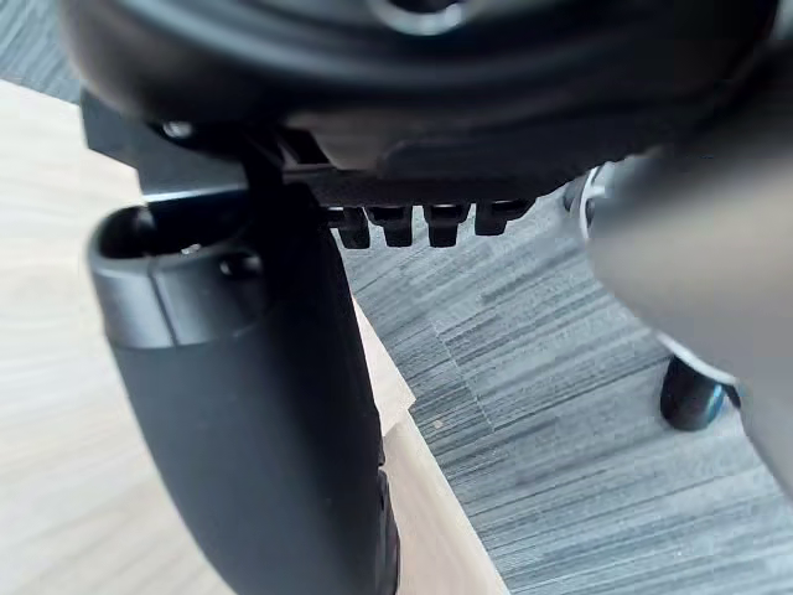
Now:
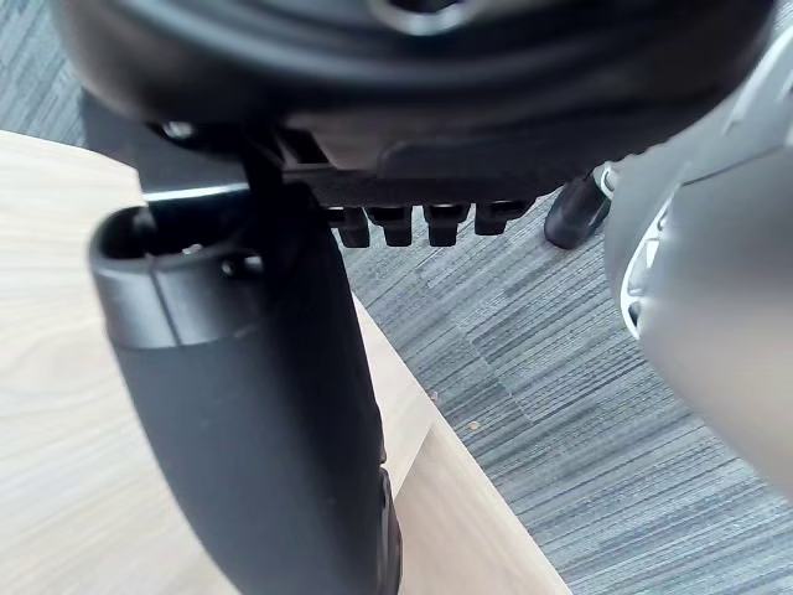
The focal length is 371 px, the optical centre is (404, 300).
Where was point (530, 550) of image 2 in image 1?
[478, 553]
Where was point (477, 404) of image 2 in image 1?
[443, 404]
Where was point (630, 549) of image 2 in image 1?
[573, 564]
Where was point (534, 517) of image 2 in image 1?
[485, 521]
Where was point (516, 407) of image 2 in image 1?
[479, 411]
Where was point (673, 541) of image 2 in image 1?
[616, 561]
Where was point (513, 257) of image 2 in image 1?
[494, 265]
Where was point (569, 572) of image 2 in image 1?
[512, 578]
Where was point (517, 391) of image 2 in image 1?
[482, 395]
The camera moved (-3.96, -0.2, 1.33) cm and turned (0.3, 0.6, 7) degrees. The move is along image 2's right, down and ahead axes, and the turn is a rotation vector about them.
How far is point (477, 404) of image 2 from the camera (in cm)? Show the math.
Same point in image 1: (443, 404)
Lens distortion: small
With the camera's turn undone = (443, 404) rotated by (-0.3, -0.6, -7) degrees = (452, 401)
Shift in x = 452 - 477 = -25 px
Pixels from centre = 452 - 404 = 48 px
Depth = (focal length · move right - pixels from centre · move ahead) / shift = (371 · (-3.96) - 48 · 1.33) / (-25) = (-1469.16 - 63.84) / (-25) = -1533 / (-25) = 61.3 cm
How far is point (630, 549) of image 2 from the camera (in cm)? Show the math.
Same point in image 1: (573, 564)
Lens distortion: small
With the camera's turn undone = (573, 564) rotated by (-0.3, -0.6, -7) degrees = (600, 543)
Shift in x = 600 - 630 = -30 px
Pixels from centre = 600 - 404 = 196 px
Depth = (focal length · move right - pixels from centre · move ahead) / shift = (371 · (-3.96) - 196 · 1.33) / (-30) = (-1469.16 - 260.68) / (-30) = -1729.84 / (-30) = 57.7 cm
